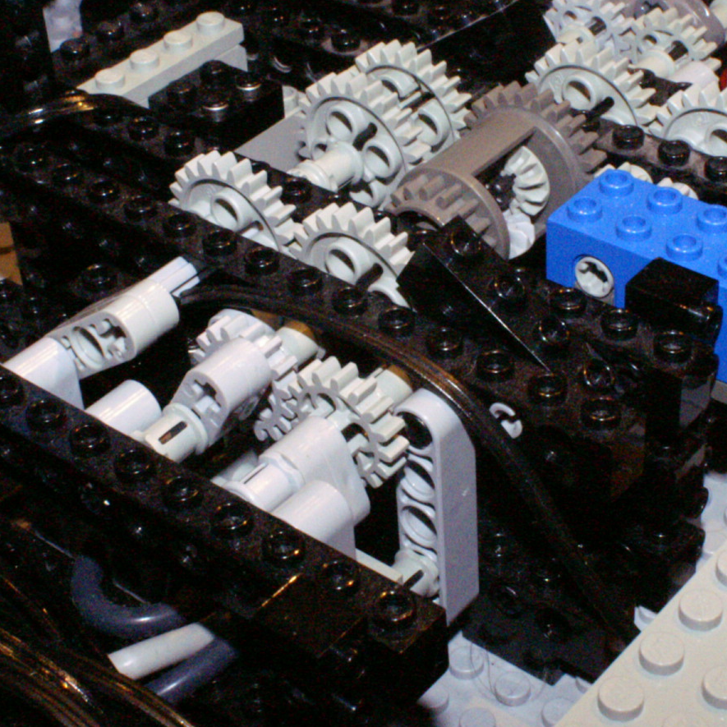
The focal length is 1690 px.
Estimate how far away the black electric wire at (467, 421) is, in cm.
22.5
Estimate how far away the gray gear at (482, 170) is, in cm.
25.5
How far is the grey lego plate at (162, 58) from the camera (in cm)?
29.0
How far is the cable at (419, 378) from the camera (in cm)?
22.5
